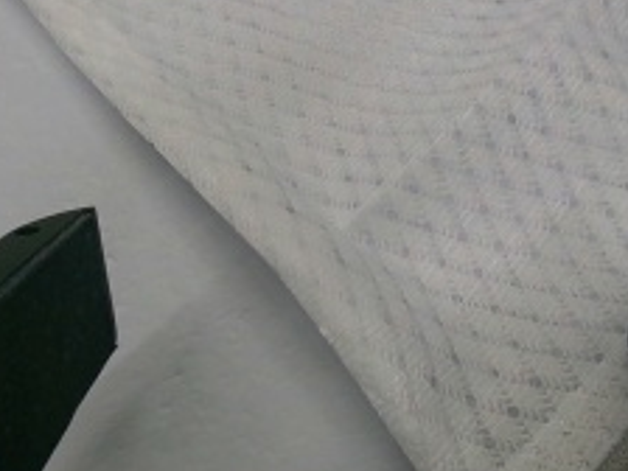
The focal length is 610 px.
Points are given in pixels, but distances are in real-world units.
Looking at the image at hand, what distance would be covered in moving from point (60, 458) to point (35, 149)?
0.067 meters

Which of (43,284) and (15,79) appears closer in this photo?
(43,284)

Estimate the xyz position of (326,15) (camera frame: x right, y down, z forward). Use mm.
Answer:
(3, -54, 150)

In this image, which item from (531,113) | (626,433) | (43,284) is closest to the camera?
(43,284)

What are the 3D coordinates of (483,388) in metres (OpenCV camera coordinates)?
(0.032, 0.028, 0.111)

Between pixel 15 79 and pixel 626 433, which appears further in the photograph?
pixel 15 79

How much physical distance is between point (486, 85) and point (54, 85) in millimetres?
100

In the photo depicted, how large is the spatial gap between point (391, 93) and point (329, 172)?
2.5cm

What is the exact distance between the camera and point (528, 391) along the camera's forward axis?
4.35 inches

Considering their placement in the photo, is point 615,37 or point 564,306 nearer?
point 564,306

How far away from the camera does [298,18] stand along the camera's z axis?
0.150 meters

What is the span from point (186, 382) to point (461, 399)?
0.168 ft

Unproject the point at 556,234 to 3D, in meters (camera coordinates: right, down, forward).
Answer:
(0.050, 0.000, 0.123)

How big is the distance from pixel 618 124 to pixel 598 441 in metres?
0.070

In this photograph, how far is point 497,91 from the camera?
5.40 inches

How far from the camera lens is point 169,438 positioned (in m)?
0.110

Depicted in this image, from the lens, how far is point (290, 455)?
10.8 cm

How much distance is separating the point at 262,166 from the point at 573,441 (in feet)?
0.267

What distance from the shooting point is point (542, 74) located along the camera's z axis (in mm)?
139

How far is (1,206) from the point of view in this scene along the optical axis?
131 millimetres

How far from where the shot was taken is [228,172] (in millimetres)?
131

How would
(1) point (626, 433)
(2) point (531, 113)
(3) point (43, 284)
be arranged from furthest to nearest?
(2) point (531, 113)
(1) point (626, 433)
(3) point (43, 284)

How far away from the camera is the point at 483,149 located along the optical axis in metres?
0.131
